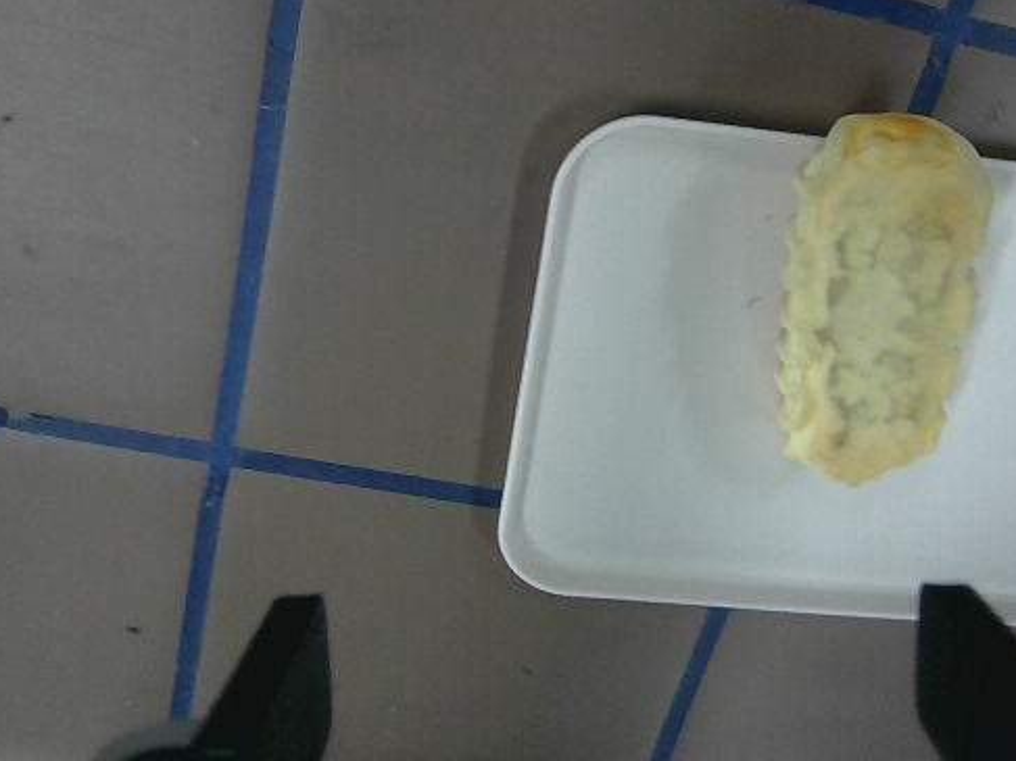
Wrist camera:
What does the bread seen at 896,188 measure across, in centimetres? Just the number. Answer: 6.7
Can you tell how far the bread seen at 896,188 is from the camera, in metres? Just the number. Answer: 0.324
